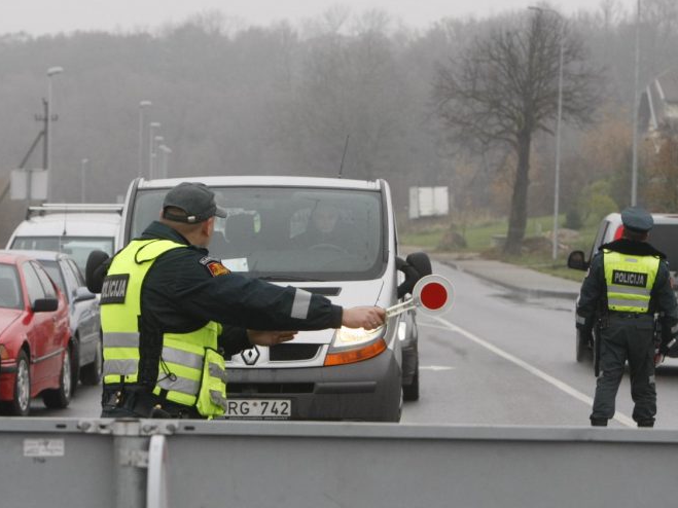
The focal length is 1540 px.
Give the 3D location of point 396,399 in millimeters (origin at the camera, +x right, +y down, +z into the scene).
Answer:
(333, 841, 8889)

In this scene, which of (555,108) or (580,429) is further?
(555,108)

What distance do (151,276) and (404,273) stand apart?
193 inches

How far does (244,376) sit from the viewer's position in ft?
28.6

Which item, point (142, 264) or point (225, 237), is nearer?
point (142, 264)

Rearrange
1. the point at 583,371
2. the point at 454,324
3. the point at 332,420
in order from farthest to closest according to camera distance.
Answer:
the point at 454,324 → the point at 583,371 → the point at 332,420

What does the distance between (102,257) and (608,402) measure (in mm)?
3482

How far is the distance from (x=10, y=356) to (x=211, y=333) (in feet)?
26.1

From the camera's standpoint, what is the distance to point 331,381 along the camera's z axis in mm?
8742

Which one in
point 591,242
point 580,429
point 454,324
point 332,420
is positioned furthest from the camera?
point 591,242

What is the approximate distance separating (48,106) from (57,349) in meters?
50.4

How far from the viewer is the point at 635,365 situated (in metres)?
10.2

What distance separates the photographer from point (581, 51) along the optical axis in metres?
67.7

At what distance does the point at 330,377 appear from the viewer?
344 inches

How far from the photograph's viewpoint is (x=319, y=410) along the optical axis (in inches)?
344

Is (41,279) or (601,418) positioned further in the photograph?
(41,279)

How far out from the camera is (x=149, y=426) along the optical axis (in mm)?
3710

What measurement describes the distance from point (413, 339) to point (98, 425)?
10203mm

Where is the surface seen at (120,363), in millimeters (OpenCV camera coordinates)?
(-750, 377, 5277)

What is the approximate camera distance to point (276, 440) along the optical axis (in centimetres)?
379

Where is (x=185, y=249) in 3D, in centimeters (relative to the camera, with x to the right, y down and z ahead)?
(-53, -2, 527)

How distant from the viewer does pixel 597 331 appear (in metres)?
10.6

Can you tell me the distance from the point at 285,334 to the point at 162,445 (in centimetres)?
204
